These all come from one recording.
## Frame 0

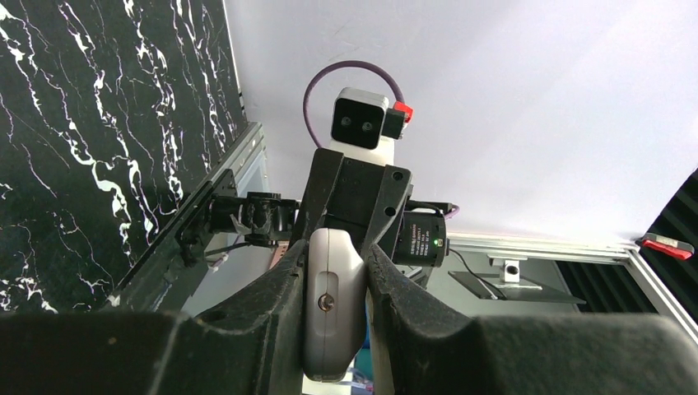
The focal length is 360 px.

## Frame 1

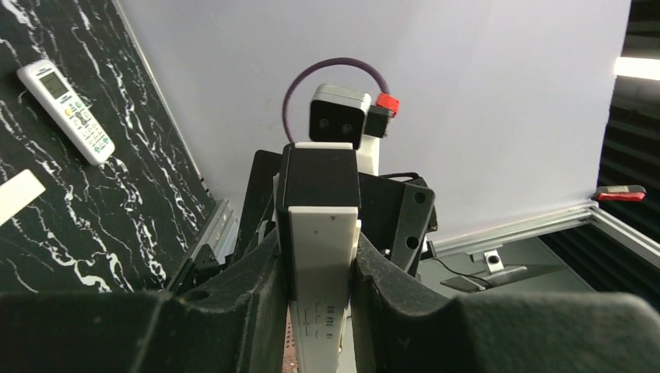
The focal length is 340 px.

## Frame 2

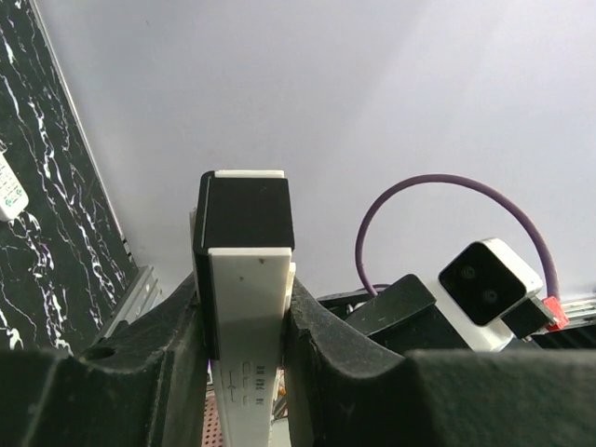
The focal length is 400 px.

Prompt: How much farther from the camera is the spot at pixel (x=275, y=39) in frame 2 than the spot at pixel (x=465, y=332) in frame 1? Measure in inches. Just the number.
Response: 25.9

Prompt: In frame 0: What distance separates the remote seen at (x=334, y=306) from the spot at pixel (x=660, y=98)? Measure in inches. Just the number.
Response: 34.0

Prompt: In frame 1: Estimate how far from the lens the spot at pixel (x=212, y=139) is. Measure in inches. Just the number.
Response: 31.2

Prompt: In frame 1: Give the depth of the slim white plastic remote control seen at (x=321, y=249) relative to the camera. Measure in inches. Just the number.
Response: 3.9

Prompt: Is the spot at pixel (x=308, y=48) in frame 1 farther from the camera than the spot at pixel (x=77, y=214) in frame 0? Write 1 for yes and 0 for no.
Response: 1

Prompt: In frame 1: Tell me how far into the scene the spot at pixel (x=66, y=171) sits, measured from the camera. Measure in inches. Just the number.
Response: 16.0

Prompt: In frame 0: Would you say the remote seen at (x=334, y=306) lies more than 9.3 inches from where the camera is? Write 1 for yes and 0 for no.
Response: 0

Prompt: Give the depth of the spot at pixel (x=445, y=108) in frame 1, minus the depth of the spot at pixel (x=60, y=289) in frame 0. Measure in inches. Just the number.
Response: 17.3

